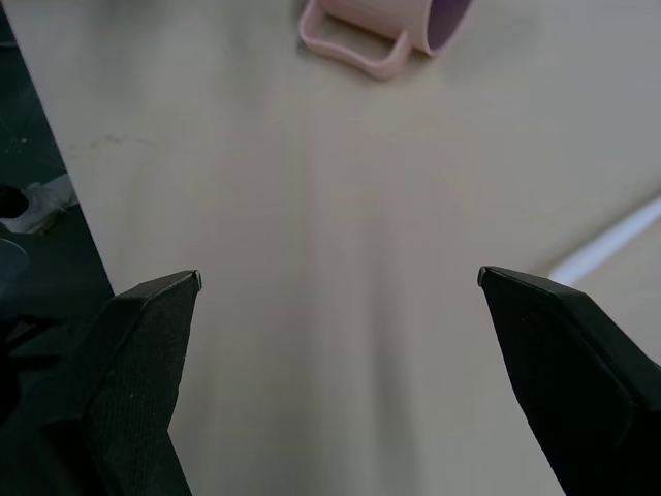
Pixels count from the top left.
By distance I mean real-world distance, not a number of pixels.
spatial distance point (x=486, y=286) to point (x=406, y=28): 8.0 inches
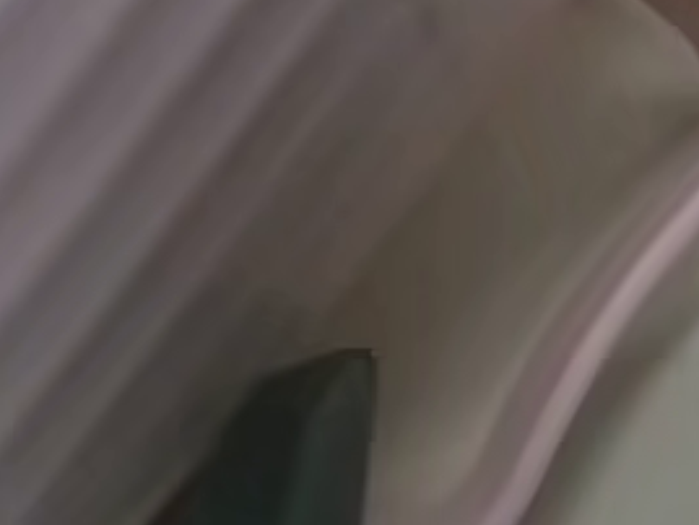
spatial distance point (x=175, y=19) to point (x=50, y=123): 0.4 inches
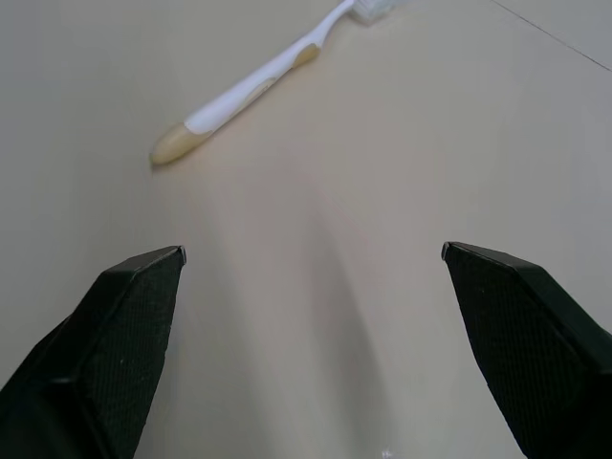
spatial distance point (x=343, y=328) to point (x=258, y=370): 1.4 inches
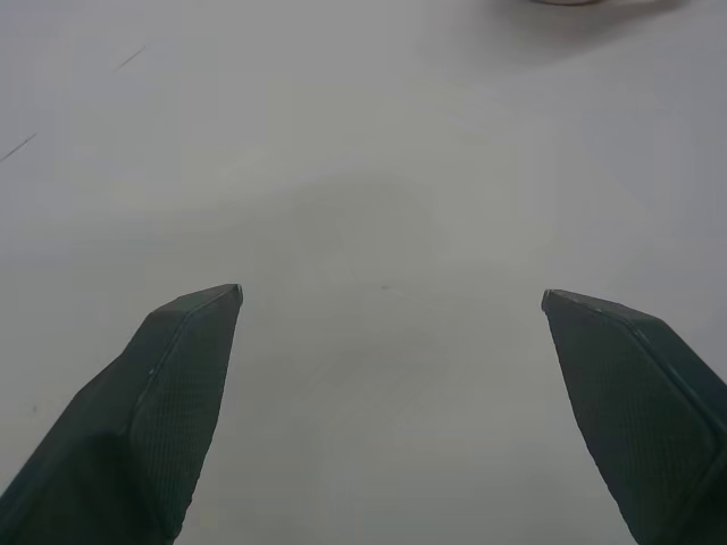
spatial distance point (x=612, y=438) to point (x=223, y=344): 2.8 inches
